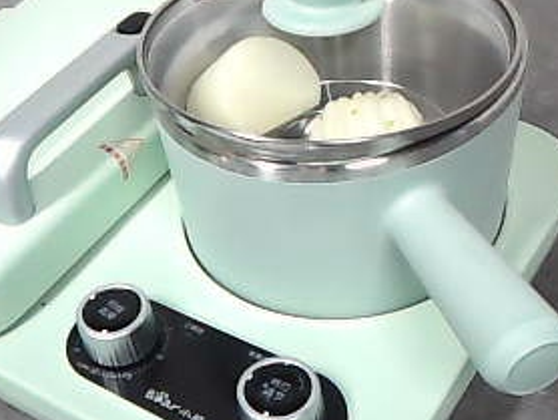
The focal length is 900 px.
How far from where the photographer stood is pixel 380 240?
0.364 m

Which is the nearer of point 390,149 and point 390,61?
point 390,149

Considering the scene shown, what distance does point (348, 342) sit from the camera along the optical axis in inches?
15.18

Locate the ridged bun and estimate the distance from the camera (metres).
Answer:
(364,115), 0.399 metres

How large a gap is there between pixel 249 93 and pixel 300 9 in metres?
0.053

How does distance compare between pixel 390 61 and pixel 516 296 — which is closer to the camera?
pixel 516 296

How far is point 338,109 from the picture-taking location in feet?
1.331

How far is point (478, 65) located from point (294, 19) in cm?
8.3

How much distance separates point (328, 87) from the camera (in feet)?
1.359

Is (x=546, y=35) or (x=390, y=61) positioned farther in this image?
(x=546, y=35)

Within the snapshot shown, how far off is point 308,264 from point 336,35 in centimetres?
9.2

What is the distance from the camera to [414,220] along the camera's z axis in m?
0.349

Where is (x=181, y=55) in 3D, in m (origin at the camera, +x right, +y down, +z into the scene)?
(-0.044, -0.070, 0.414)

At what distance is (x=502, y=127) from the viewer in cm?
37.0

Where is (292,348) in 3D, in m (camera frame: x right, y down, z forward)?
(0.006, 0.059, 0.385)

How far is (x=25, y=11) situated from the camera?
557 mm

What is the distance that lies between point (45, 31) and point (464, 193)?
0.284m

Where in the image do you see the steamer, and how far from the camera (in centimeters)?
[332, 222], 35.7 centimeters

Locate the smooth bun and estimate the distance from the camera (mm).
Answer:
(249,83), 412 mm

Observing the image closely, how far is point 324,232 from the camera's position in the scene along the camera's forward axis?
0.361 m
